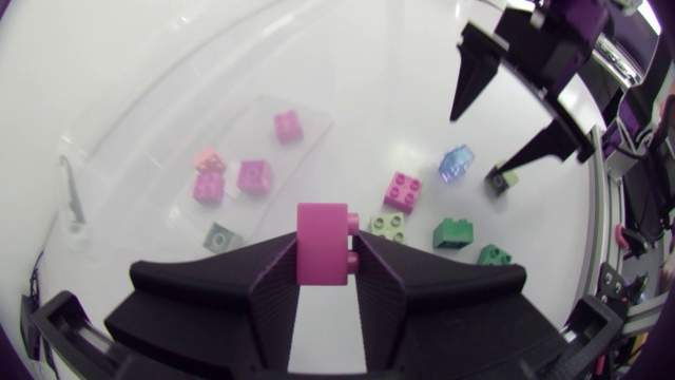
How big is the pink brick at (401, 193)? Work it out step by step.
Physical size: about 3.3 cm
Endpoints: (396, 207), (409, 177)
Size in pixels = sqrt((409 - 396)^2 + (207 - 177)^2) = 33 px
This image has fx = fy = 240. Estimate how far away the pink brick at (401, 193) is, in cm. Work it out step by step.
Depth = focal length * physical size / size in pixels = 240 * 3.3 / 33 = 24.0 cm
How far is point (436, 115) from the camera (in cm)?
29.9
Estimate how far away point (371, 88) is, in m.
0.34
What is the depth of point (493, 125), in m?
0.28
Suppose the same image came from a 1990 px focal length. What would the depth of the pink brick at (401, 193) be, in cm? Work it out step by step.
Depth = focal length * physical size / size in pixels = 1990 * 3.3 / 33 = 199.0 cm
